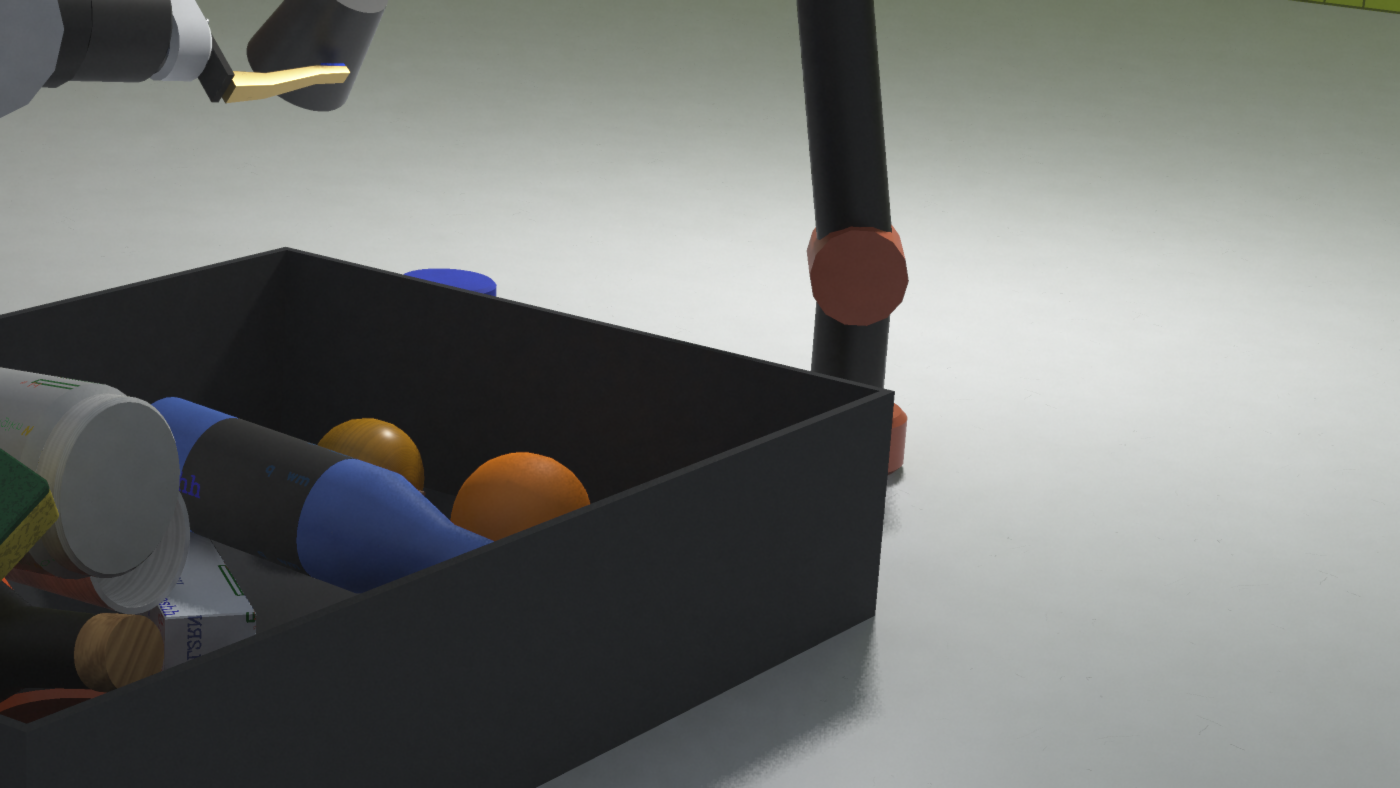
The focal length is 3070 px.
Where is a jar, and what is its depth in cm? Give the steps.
Pixel: (91, 471)
Edges: (90, 382), (90, 575)
Apparent span = 575 - 382 = 193 px
Physical span: about 8.1 cm
Distance from the camera = focal length * physical span / apparent span = 3070 * 8.1 / 193 = 128.8 cm
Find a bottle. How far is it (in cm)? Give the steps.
Pixel: (305, 503)
Edges: (288, 568), (330, 450)
Apparent span = sqrt((330 - 288)^2 + (568 - 450)^2) = 125 px
Physical span: about 5.9 cm
Distance from the camera = focal length * physical span / apparent span = 3070 * 5.9 / 125 = 144.9 cm
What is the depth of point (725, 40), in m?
3.25
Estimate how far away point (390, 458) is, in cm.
159.9
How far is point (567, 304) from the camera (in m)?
2.14
